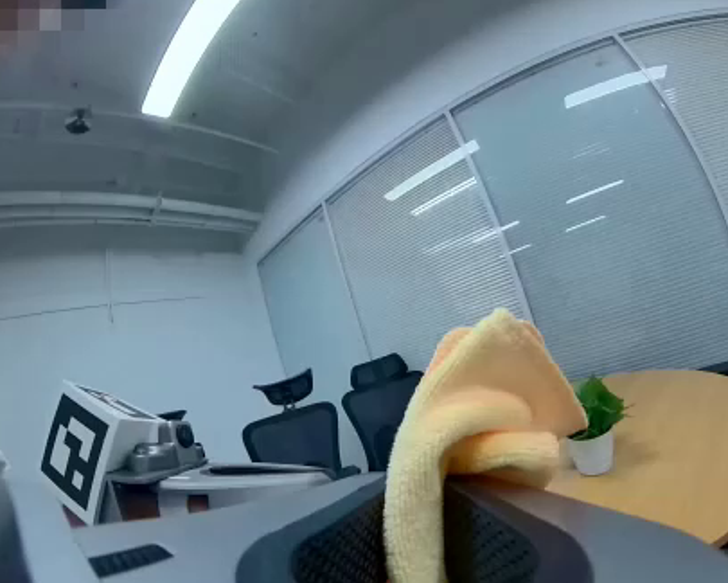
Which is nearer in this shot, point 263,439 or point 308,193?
point 263,439

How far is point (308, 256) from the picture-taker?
219.5 cm

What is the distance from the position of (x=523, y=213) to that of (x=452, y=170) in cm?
48.0

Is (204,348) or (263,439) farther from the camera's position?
(204,348)

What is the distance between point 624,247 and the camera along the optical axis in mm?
874

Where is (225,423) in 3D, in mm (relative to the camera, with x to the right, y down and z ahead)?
(-1204, 1053, 2063)

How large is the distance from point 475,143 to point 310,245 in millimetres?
1384

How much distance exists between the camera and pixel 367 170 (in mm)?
1817

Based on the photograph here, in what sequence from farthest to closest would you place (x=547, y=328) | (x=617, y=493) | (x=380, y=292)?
(x=380, y=292) > (x=547, y=328) > (x=617, y=493)

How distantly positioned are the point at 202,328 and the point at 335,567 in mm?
2687

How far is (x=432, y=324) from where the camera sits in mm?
1504

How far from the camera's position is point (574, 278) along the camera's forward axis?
40.46 inches

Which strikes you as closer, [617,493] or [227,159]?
[617,493]

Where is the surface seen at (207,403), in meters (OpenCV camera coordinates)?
(-1.341, 0.880, 2.069)

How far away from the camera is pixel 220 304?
2.483 metres

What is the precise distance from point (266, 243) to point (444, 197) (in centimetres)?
174.0

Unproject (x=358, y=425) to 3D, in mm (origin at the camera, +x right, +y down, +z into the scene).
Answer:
(-50, 740, 1409)

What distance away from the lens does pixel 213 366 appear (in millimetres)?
2223

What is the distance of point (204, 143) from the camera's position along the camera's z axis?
7.976ft

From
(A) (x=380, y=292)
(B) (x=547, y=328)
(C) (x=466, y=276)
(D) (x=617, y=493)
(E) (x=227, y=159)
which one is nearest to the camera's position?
(D) (x=617, y=493)

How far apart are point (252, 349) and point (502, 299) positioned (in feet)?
7.027

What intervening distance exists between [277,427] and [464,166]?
1.704 meters

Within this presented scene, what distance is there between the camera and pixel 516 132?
1205 mm
